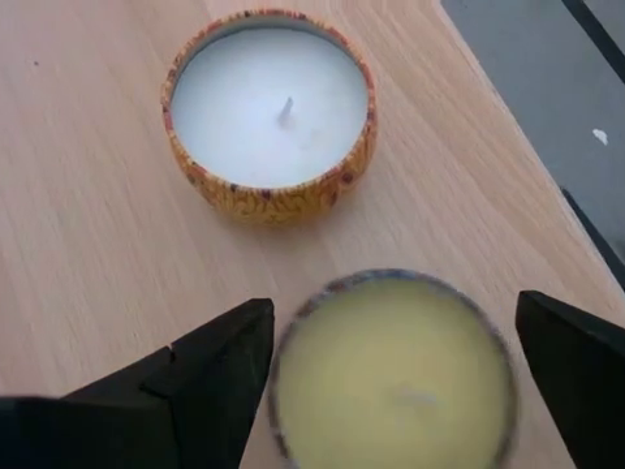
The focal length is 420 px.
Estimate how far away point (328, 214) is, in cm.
14.9
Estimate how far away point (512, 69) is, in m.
1.393
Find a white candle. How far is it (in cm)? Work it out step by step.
Pixel: (270, 93)
Edge pixels: (172, 108), (366, 108)
Apparent size = 366 - 172 = 194 px
True size ≈ 5.4 cm
Depth = focal length * true size / apparent size = 420 * 5.4 / 194 = 11.7 cm
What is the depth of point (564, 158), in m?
1.323
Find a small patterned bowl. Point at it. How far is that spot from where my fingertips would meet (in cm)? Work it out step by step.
Where the fingertips would meet: pixel (395, 307), depth ≈ 10.9 cm
Small patterned bowl: pixel (279, 206), depth ≈ 11.5 cm
Forward = object depth - fingertip depth = 11.5 - 10.9 = 0.6 cm
Right of the fingertips ≈ -3.1 cm
Down from the fingertips ≈ -2.7 cm
Total distance = sqrt(forward^2 + right^2 + down^2) = sqrt(0.6^2 + (-3.1)^2 + (-2.7)^2) = 4.2 cm
